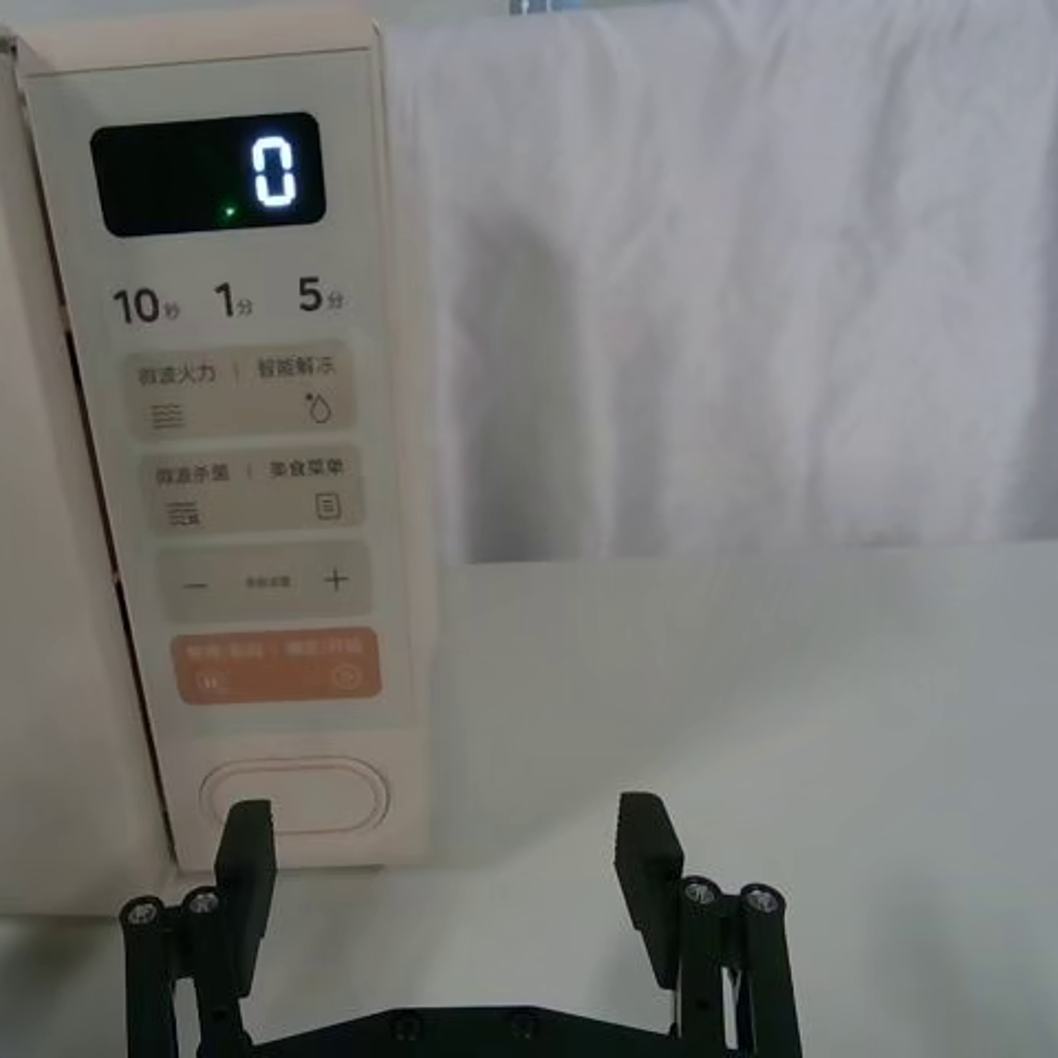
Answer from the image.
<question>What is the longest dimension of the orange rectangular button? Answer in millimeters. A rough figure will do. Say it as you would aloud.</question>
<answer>fifty-eight millimetres</answer>
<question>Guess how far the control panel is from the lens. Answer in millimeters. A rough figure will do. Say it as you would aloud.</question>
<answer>two hundred twenty-two millimetres</answer>
